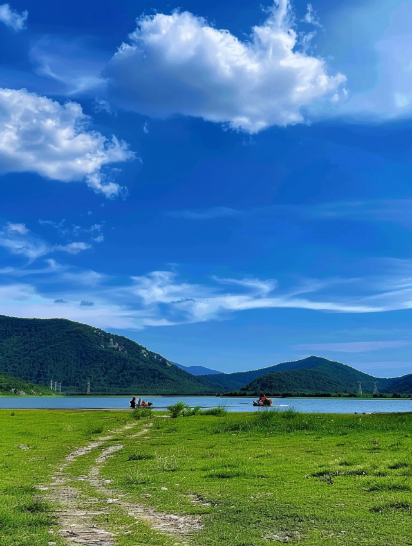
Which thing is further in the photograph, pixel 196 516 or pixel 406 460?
pixel 406 460

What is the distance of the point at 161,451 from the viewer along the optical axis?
74.7ft

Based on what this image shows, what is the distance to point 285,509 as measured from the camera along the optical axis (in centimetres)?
1135

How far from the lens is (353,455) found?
18.9 metres

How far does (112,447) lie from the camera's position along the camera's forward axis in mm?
26453

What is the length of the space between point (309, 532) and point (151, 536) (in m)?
3.32

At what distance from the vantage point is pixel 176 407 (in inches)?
1869

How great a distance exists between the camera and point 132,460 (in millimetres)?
20500

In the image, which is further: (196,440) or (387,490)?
(196,440)

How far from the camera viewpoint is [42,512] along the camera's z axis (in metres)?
11.5

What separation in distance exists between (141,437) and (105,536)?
21638mm

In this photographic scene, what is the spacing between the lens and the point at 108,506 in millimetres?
12328

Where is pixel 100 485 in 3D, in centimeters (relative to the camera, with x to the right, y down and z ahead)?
(-356, 720, 1542)

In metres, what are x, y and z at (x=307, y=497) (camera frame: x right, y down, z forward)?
(2.74, 6.08, 12.35)

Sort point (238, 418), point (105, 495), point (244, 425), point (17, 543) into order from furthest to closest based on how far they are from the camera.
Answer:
point (238, 418) → point (244, 425) → point (105, 495) → point (17, 543)

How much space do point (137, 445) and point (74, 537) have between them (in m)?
17.0

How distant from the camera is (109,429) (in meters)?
37.2

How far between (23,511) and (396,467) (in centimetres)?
1189

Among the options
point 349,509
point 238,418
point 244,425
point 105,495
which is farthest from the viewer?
point 238,418

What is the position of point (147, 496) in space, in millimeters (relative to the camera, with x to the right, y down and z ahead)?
(-1736, 6584, 13453)

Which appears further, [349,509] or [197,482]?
[197,482]

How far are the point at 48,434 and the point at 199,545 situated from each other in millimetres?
25977

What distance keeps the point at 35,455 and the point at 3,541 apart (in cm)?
1434
